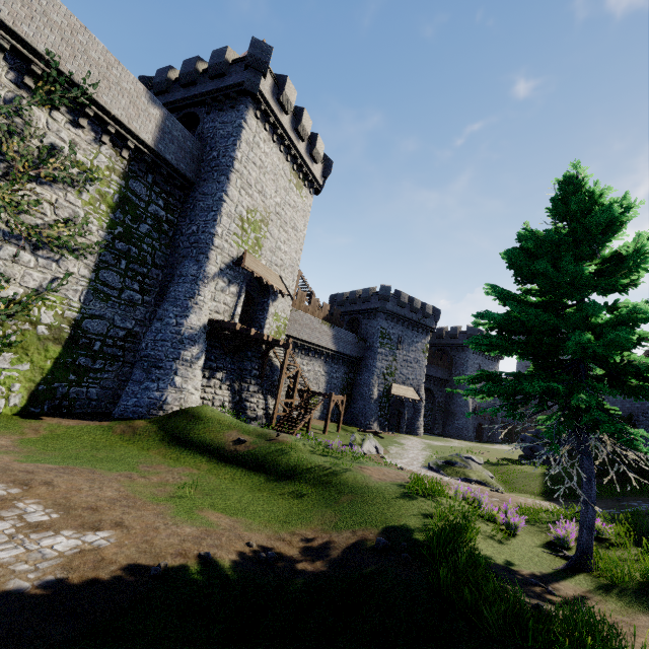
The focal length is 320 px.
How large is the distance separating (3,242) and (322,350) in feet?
82.5

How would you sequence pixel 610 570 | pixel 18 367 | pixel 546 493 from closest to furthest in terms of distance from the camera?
pixel 610 570 → pixel 18 367 → pixel 546 493

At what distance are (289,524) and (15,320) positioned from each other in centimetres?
1341

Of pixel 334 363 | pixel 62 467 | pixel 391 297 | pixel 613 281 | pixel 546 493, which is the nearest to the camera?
pixel 613 281

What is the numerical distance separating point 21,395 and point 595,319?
1980 cm

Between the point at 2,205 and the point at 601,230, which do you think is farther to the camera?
the point at 2,205

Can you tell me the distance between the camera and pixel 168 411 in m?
15.8

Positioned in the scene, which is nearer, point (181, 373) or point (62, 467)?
point (62, 467)

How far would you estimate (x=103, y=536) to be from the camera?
6258 millimetres

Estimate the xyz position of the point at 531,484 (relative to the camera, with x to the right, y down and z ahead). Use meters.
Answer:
(12.19, 9.39, 19.08)

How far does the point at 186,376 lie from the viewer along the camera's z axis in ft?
54.6

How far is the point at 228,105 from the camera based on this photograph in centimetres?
2039

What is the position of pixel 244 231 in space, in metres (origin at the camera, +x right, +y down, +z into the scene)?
(-5.04, -5.88, 20.56)

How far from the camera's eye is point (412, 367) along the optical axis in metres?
42.2

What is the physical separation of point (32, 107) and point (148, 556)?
16.9m

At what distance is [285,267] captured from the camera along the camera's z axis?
2523 centimetres

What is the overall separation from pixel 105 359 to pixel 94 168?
9.11 m

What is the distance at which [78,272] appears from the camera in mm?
14898

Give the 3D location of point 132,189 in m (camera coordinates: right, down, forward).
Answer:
(-9.96, -7.01, 16.81)

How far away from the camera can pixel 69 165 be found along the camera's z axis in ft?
45.5

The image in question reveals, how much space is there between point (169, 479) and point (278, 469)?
3.74m

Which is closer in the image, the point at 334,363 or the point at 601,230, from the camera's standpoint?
the point at 601,230

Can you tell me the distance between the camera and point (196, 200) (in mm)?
19391
